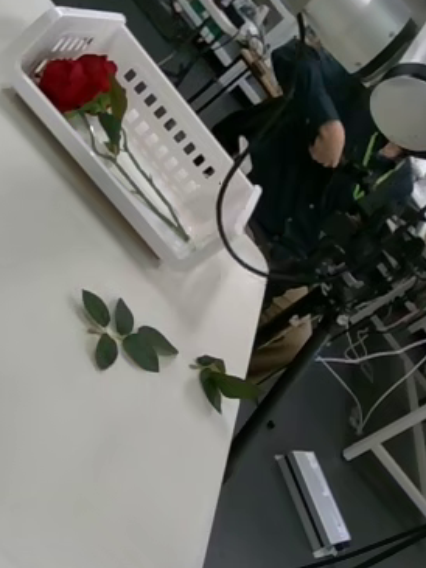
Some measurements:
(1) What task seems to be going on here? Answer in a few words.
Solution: Putting flowers and leaves into a basket
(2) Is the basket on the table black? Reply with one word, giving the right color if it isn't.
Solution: White
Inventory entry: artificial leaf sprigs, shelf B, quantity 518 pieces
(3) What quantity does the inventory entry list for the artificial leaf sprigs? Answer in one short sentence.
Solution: The entry lists 518 pieces.
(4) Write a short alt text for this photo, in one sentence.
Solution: A red rose lies in a white plastic basket on a white table, with loose green leaves nearby.
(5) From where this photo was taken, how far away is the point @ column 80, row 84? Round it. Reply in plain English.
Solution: Approximately 82 centimeters.
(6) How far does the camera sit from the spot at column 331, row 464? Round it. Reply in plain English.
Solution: 274 centimeters or so.
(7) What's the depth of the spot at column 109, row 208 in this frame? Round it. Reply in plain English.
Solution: 84 centimeters from the camera.
